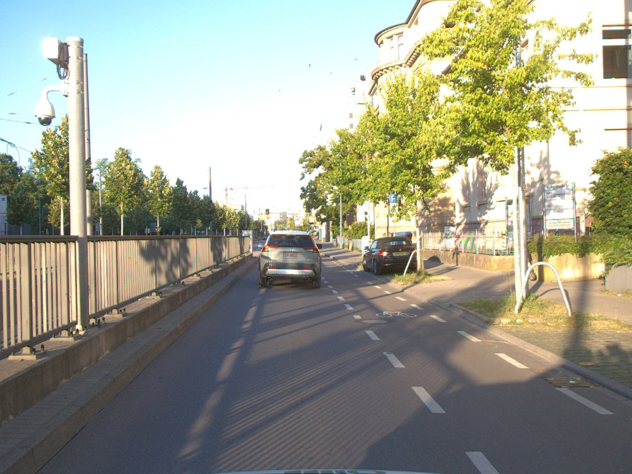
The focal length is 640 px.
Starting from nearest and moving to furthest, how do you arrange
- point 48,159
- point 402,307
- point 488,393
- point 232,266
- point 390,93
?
point 488,393 < point 402,307 < point 390,93 < point 232,266 < point 48,159

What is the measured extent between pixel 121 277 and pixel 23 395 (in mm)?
3775

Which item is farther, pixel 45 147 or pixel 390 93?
pixel 45 147

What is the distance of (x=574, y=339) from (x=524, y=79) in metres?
4.86

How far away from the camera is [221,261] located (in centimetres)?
2119

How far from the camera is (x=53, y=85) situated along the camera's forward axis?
691 centimetres

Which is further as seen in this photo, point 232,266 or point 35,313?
point 232,266

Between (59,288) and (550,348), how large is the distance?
6.23m

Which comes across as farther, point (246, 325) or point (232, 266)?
point (232, 266)

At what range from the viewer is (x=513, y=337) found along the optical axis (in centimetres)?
975

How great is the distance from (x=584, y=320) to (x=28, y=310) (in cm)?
859

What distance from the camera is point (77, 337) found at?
20.8 ft

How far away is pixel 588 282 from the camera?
1669cm

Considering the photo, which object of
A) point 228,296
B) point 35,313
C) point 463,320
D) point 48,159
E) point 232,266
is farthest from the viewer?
point 48,159

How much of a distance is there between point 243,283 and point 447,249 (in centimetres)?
1389

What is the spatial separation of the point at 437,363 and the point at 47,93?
5.34 meters

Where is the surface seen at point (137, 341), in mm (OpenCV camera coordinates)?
(-2270, 1263, 8077)

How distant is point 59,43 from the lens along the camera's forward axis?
21.7ft

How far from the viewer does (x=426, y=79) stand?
1350 cm

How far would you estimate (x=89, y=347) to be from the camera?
6.47 meters

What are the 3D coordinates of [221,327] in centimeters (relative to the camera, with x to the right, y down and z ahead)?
(-155, 142, 1043)

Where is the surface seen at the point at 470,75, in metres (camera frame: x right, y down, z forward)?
(3.05, -3.06, 12.71)

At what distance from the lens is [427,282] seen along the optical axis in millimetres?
19872
